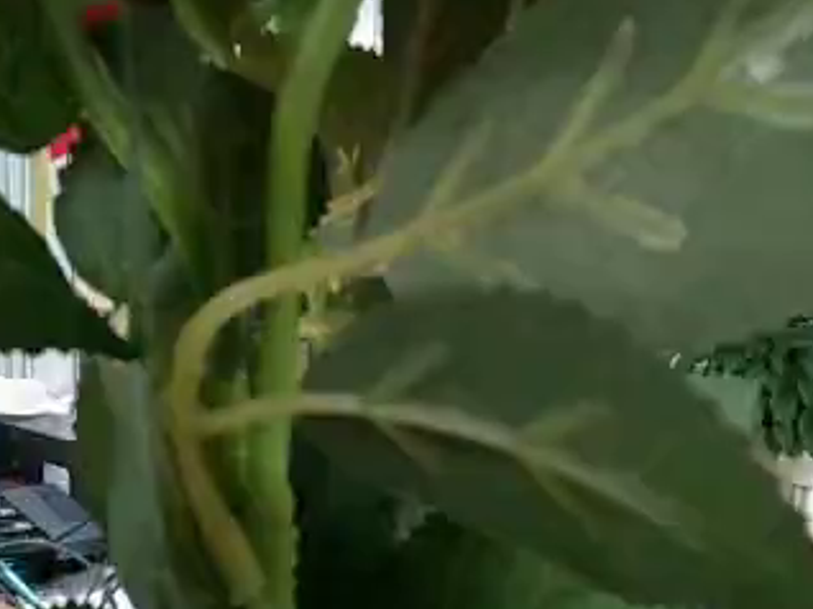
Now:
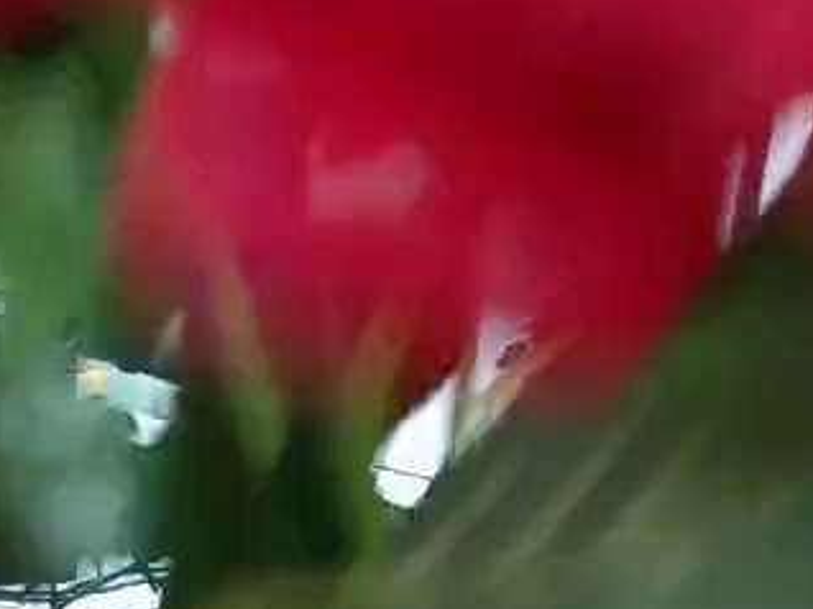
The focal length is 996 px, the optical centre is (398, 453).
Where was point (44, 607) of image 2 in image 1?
out of view
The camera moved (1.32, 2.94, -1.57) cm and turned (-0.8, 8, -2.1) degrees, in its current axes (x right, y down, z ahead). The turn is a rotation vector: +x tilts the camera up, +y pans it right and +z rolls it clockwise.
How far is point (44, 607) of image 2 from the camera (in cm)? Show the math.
In image 1: out of view, so can't triangulate
Depth ≈ 80.7 cm
